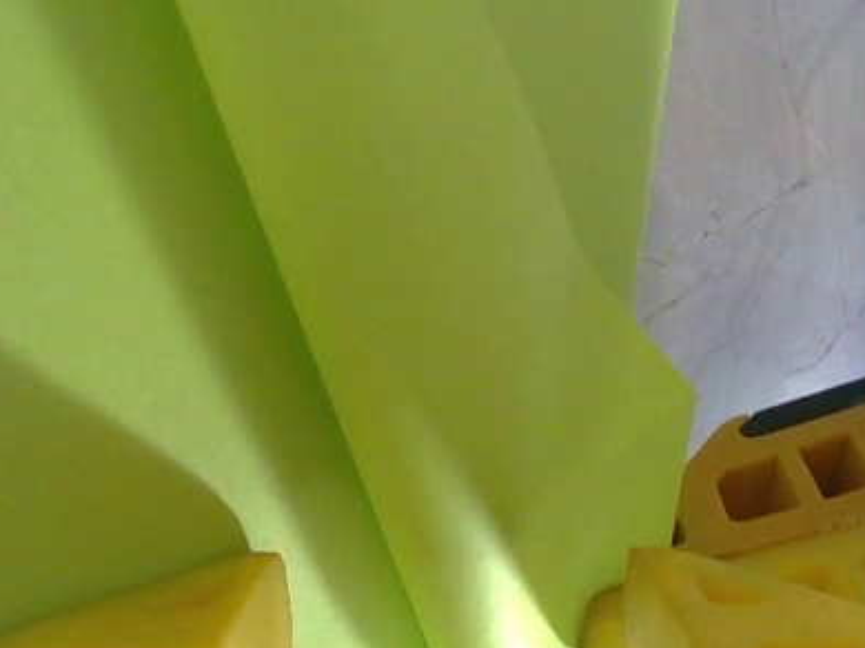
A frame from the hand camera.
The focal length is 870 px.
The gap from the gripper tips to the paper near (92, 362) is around 46 millimeters.
